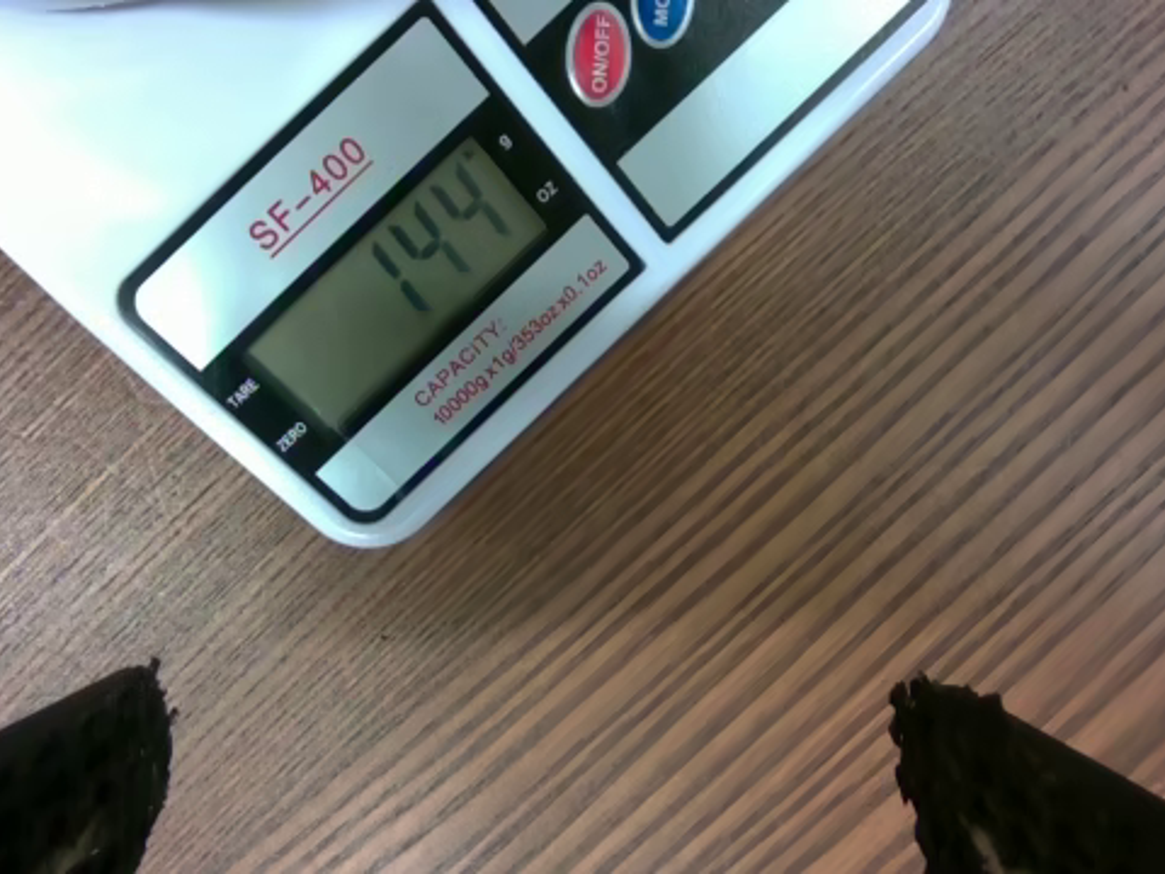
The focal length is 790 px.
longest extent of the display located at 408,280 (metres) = 0.050
